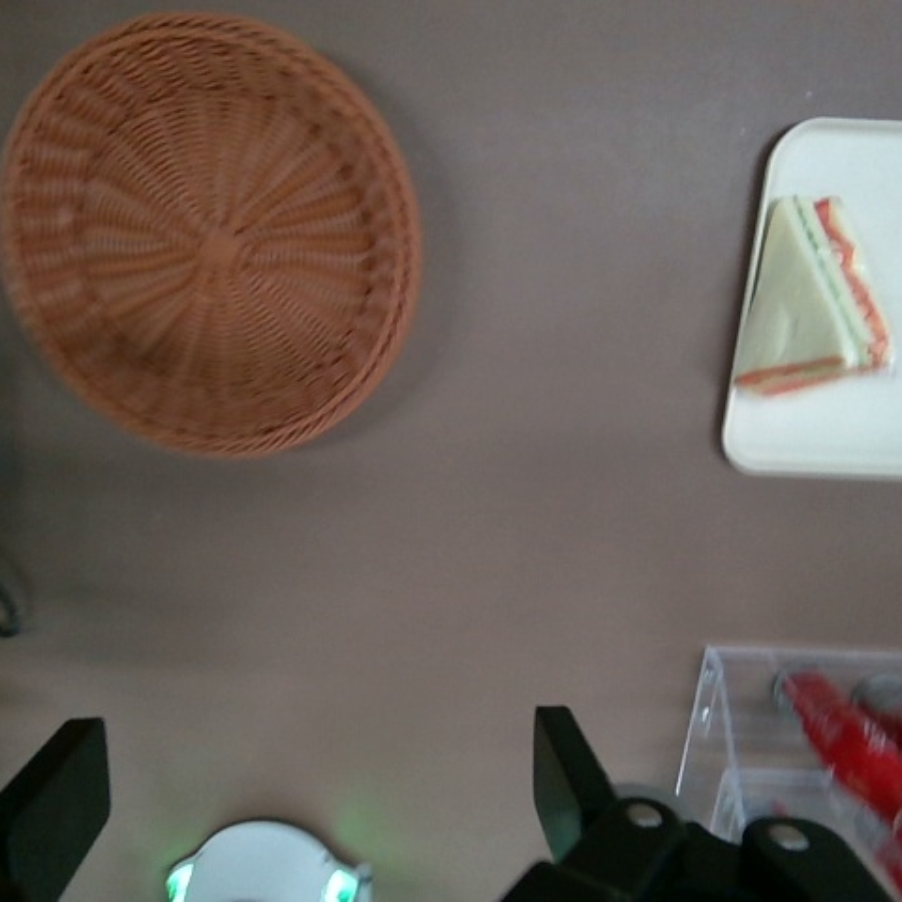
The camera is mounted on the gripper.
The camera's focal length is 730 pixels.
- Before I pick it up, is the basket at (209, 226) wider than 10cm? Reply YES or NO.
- YES.
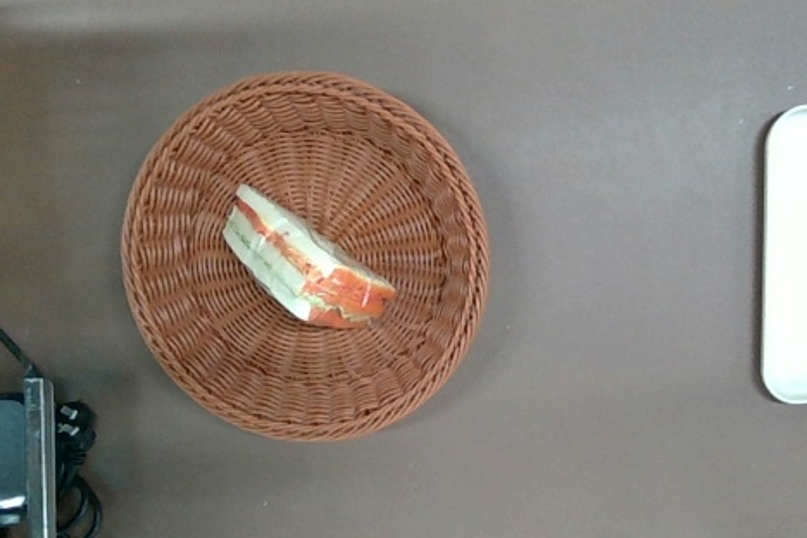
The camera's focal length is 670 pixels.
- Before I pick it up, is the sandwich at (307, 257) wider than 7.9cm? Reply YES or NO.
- NO.
